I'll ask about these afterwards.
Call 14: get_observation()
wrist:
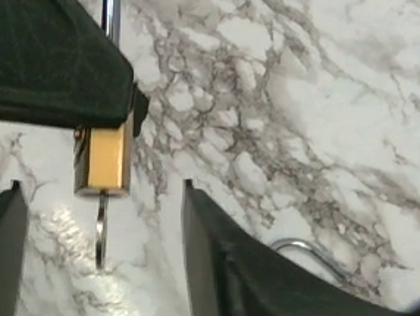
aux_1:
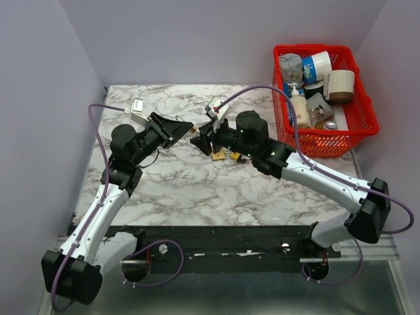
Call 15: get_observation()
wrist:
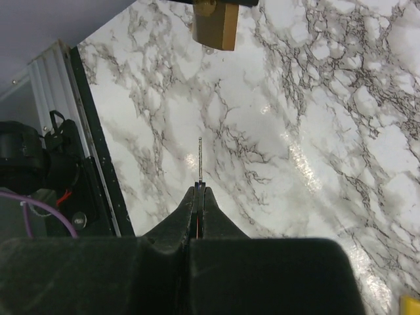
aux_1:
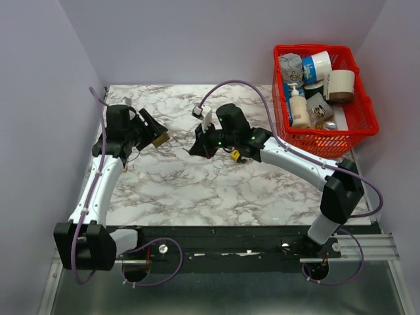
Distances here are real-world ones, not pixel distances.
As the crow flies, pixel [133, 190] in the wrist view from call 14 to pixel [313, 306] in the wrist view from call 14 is 40 cm.
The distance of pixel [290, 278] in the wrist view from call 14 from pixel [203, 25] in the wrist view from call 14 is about 49 cm.
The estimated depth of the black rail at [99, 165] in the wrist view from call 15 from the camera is 44 cm.
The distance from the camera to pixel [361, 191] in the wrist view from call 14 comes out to 50 cm.
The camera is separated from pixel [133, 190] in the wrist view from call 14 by 47 cm.
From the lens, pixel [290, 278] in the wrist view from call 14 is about 9 cm away.
